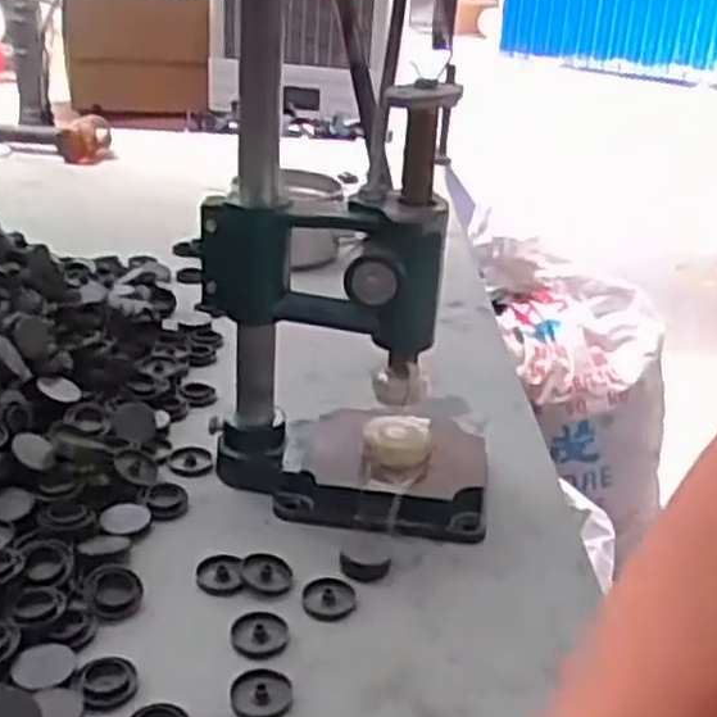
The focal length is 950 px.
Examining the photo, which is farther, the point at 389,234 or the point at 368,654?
the point at 389,234

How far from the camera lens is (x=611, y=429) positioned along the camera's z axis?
1558mm

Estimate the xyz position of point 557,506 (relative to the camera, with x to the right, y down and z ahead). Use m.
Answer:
(0.151, 0.112, 0.726)

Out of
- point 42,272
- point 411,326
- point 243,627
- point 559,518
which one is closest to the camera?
point 243,627

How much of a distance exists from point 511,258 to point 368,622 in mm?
1128

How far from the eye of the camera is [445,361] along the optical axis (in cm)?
88.7

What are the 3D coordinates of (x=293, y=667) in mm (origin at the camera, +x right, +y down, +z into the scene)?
(-36, 171, 536)

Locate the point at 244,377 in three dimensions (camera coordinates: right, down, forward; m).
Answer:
(-0.081, 0.013, 0.675)

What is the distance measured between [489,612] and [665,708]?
34.4 cm

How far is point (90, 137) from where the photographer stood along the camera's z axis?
1529 mm

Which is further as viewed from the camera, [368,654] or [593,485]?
[593,485]

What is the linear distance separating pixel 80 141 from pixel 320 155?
446mm

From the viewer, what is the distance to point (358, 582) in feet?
1.976

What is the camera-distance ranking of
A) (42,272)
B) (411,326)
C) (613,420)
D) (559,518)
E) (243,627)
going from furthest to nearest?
(613,420) → (42,272) → (559,518) → (411,326) → (243,627)

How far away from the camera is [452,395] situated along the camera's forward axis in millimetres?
848

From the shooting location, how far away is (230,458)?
0.707m

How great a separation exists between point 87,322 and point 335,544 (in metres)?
0.326

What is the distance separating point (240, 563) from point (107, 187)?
98.7 cm

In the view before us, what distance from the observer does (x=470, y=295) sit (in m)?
1.067

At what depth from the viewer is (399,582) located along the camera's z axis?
0.602 meters

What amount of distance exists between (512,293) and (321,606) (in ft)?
3.772

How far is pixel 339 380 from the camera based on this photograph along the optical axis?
87.2 cm

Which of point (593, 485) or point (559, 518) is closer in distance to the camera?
point (559, 518)
